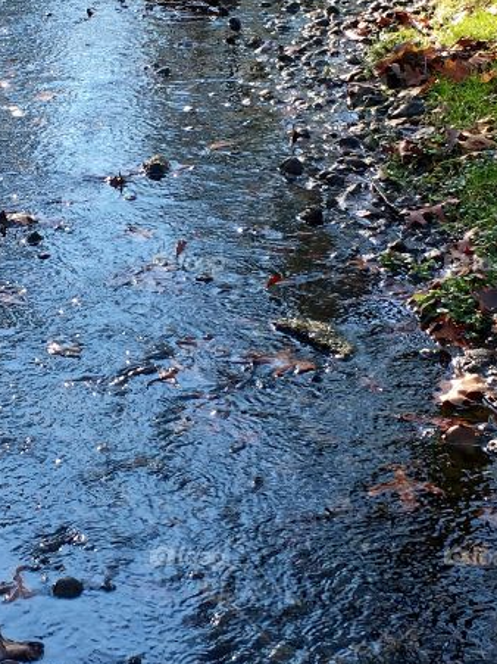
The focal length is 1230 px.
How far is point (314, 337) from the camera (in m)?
5.641
